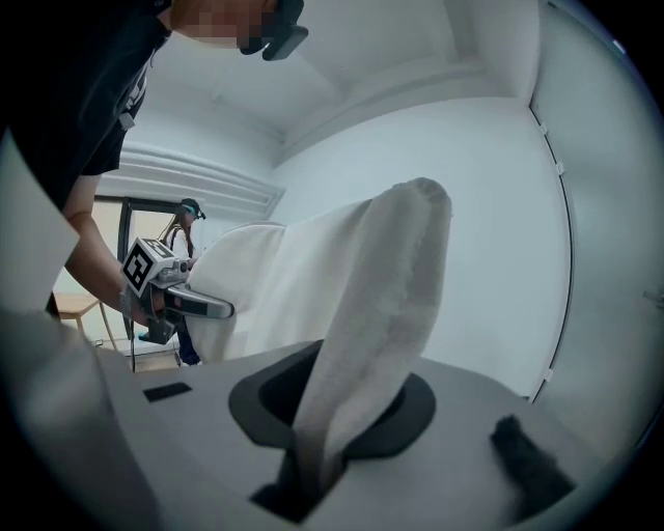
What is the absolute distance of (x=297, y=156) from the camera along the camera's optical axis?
1975 mm

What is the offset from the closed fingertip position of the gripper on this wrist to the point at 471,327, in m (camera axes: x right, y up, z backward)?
(0.986, -0.387, -0.742)

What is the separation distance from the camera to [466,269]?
2.914ft

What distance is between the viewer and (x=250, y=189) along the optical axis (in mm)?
2013

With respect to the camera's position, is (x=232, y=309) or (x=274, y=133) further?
(x=274, y=133)

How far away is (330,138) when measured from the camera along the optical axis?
1.60 metres

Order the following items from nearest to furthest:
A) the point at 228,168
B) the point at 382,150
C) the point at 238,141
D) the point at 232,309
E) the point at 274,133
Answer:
the point at 232,309
the point at 382,150
the point at 228,168
the point at 238,141
the point at 274,133

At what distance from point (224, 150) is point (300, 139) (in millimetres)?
1133

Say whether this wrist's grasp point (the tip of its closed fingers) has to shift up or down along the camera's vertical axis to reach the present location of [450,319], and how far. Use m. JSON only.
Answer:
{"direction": "down", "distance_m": 0.345}

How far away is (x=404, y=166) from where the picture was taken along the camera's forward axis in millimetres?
1126

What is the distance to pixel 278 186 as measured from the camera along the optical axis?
6.785 ft

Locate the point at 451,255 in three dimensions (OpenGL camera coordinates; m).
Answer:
(0.839, 0.066, -0.950)

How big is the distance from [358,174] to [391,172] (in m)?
0.34

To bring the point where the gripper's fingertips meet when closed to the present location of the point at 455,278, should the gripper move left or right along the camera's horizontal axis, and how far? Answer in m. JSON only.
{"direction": "right", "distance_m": 0.870}

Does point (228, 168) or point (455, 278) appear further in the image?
point (228, 168)

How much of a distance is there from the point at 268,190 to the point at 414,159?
194.7cm

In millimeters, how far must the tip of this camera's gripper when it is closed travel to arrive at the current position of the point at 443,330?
1269

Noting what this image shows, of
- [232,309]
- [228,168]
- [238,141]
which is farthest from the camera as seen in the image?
[238,141]

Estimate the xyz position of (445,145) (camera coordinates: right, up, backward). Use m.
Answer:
(0.896, 0.951, -0.903)

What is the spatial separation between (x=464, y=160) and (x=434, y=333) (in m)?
1.34

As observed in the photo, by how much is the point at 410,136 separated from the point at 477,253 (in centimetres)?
111.9

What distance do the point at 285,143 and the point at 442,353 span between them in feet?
11.41

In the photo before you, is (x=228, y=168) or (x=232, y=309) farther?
(x=228, y=168)

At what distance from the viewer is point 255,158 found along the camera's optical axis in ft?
6.71

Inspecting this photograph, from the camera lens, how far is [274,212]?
2.31 m

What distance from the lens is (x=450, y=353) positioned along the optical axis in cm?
93.4

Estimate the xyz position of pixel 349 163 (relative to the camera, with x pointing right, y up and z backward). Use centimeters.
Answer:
(16.8, 105.8, -145.7)
